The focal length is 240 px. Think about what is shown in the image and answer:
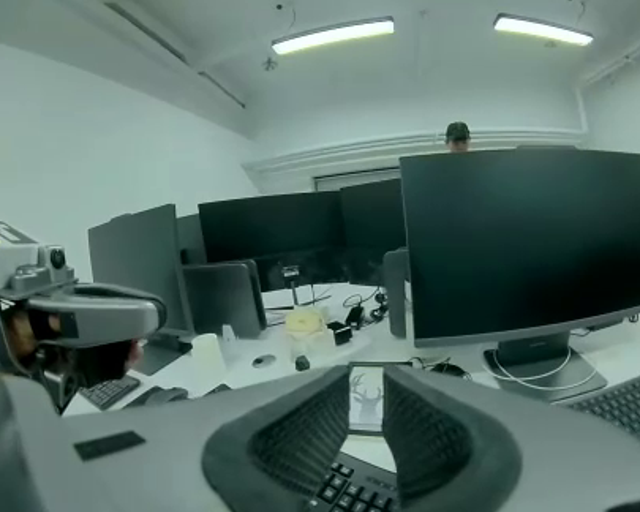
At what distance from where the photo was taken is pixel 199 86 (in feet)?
8.154

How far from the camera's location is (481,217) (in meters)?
0.315

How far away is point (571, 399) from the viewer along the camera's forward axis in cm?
23.2

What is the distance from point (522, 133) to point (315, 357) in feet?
11.937

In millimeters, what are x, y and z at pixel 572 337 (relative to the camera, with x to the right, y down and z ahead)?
(604, 218, 368)

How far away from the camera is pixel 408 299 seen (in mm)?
498

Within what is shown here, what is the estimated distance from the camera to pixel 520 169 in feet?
0.939

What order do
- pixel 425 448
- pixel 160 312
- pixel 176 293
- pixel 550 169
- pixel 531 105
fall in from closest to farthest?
pixel 425 448, pixel 160 312, pixel 550 169, pixel 176 293, pixel 531 105

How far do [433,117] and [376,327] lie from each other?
10.053 feet

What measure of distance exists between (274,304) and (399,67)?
3.364 meters

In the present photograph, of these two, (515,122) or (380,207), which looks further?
(515,122)

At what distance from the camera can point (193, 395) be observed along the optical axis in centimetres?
50.1

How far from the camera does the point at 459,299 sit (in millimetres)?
331

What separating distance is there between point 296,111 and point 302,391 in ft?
12.310

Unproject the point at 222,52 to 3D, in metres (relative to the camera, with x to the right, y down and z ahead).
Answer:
(-1.258, -2.306, 2.229)

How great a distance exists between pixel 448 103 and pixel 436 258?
3.296 m

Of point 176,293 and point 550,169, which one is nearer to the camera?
point 550,169

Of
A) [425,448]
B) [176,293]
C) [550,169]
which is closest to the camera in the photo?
[425,448]

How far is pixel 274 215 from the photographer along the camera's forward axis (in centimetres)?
89.7

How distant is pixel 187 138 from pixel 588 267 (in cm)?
312.1

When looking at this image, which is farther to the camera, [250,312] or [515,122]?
[515,122]

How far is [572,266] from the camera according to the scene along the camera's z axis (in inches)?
10.13

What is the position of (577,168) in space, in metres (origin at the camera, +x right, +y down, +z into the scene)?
(0.435, -0.150, 0.244)
